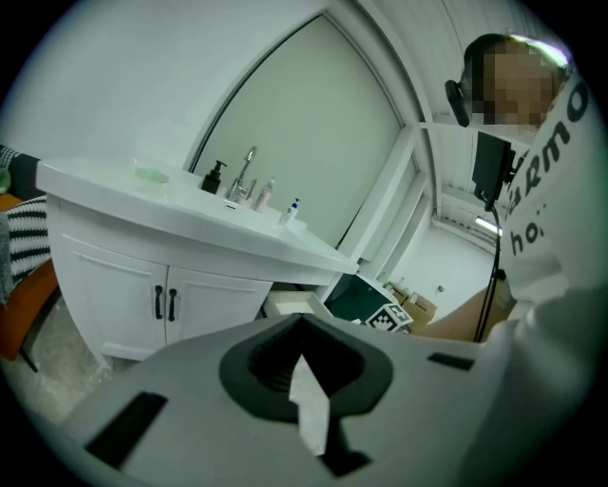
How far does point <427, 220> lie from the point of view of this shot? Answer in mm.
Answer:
2746 millimeters
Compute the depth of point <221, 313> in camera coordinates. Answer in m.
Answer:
0.379 meters
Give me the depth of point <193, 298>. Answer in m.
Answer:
0.307 meters
